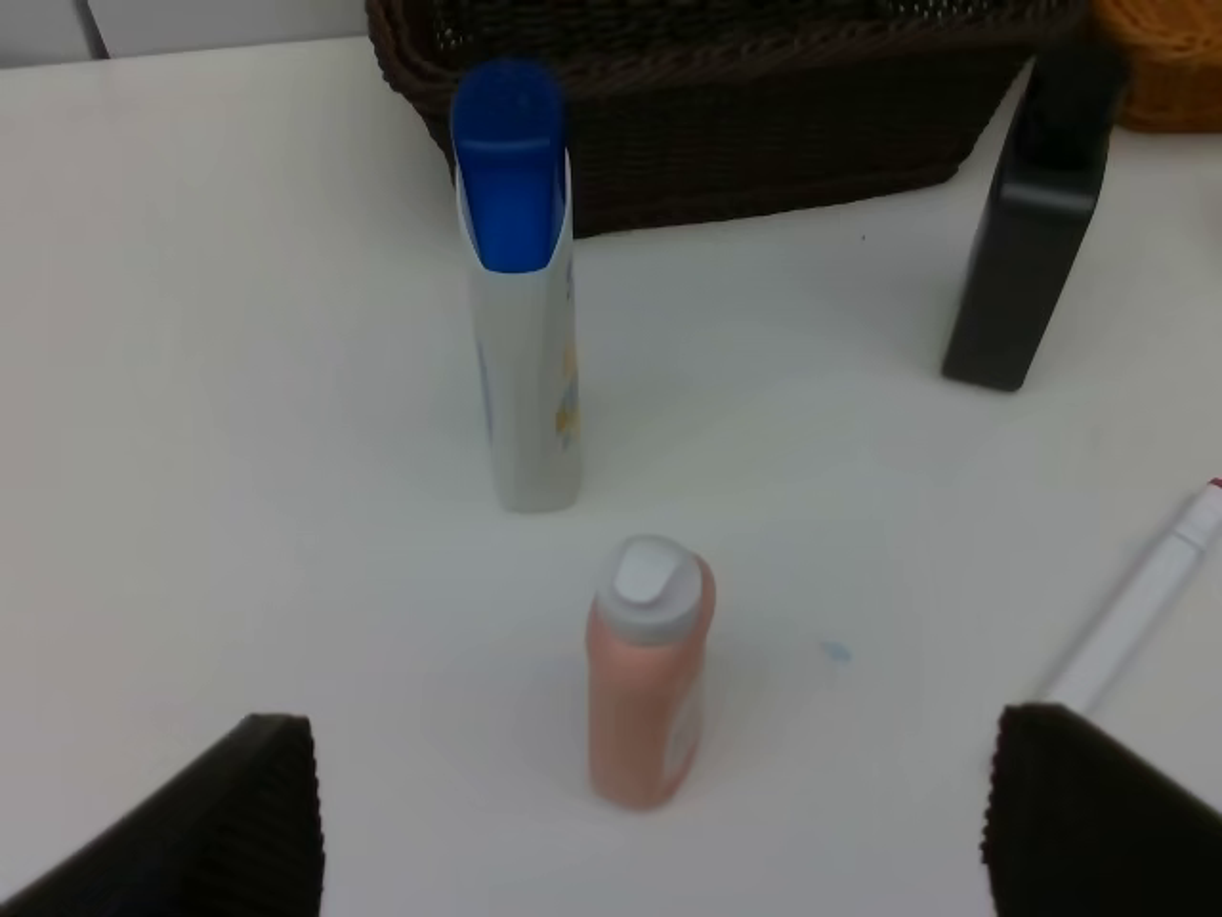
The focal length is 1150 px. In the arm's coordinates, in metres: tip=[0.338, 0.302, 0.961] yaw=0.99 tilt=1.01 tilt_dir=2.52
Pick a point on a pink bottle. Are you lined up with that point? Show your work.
Pink bottle: at (650, 673)
Where the gripper would land if lowered vertically: below the picture
Error right in the picture ≈ 0.015 m
Error up in the picture ≈ 0.085 m
Picture right, in the arm's axes = (cos(yaw), sin(yaw)) = (cos(0.99), sin(0.99)) = (0.549, 0.836)
Picture up, in the arm's axes = (-sin(yaw), cos(yaw)) = (-0.836, 0.549)
Move = error right * picture right + error up * picture up = 0.015 * (0.549, 0.836) + 0.085 * (-0.836, 0.549) = (-0.063, 0.059) m
New position = tip + move = (0.338, 0.302) + (-0.063, 0.059) = (0.275, 0.361) m
Distance to move = sqrt((-0.063)^2 + 0.059^2) = 0.086 m
Lined up (within 0.02 m)? 0.086 >= 0.02, so no
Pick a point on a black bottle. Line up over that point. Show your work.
Black bottle: at (1030, 232)
Where the gripper would land if lowered vertically: below the picture
Error right in the picture ≈ 0.155 m
Error up in the picture ≈ 0.258 m
Picture right, in the arm's axes = (cos(yaw), sin(yaw)) = (cos(0.99), sin(0.99)) = (0.549, 0.836)
Picture up, in the arm's axes = (-sin(yaw), cos(yaw)) = (-0.836, 0.549)
Move = error right * picture right + error up * picture up = 0.155 * (0.549, 0.836) + 0.258 * (-0.836, 0.549) = (-0.131, 0.271) m
New position = tip + move = (0.338, 0.302) + (-0.131, 0.271) = (0.207, 0.573) m
Distance to move = sqrt((-0.131)^2 + 0.271^2) = 0.301 m
Lined up before moving (within 0.02 m)? 0.301 >= 0.02, so no
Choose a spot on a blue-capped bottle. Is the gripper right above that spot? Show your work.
Blue-capped bottle: at (520, 287)
Where the gripper would land if lowered vertically: below the picture
Error right in the picture ≈ -0.024 m
Error up in the picture ≈ 0.195 m
Picture right, in the arm's axes = (cos(yaw), sin(yaw)) = (cos(0.99), sin(0.99)) = (0.549, 0.836)
Picture up, in the arm's axes = (-sin(yaw), cos(yaw)) = (-0.836, 0.549)
Move = error right * picture right + error up * picture up = -0.024 * (0.549, 0.836) + 0.195 * (-0.836, 0.549) = (-0.176, 0.087) m
New position = tip + move = (0.338, 0.302) + (-0.176, 0.087) = (0.162, 0.389) m
Distance to move = sqrt((-0.176)^2 + 0.087^2) = 0.196 m
Lined up (within 0.02 m)? 0.196 >= 0.02, so no
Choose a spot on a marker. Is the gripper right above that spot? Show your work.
Marker: at (1140, 606)
Where the gripper would land if lowered vertically: below the picture
Error right in the picture ≈ 0.203 m
Error up in the picture ≈ 0.152 m
Picture right, in the arm's axes = (cos(yaw), sin(yaw)) = (cos(0.99), sin(0.99)) = (0.549, 0.836)
Picture up, in the arm's axes = (-sin(yaw), cos(yaw)) = (-0.836, 0.549)
Move = error right * picture right + error up * picture up = 0.203 * (0.549, 0.836) + 0.152 * (-0.836, 0.549) = (-0.016, 0.253) m
New position = tip + move = (0.338, 0.302) + (-0.016, 0.253) = (0.322, 0.555) m
Distance to move = sqrt((-0.016)^2 + 0.253^2) = 0.254 m
Lined up (within 0.02 m)? 0.254 >= 0.02, so no
